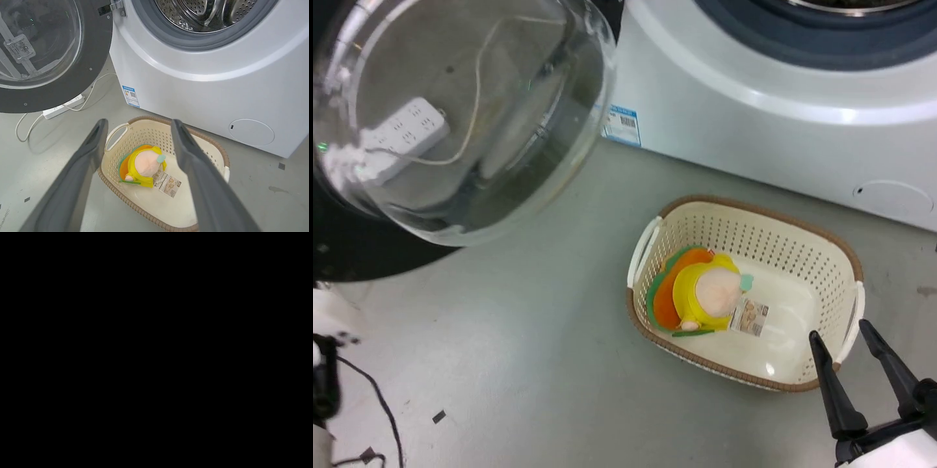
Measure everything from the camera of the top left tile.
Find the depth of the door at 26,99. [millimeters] around 400 mm
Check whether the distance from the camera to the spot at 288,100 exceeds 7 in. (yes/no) yes
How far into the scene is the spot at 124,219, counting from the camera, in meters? around 0.449 m
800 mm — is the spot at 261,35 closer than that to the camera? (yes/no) yes
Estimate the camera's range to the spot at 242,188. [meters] around 0.477 m
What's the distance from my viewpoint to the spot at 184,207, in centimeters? around 45.0 cm
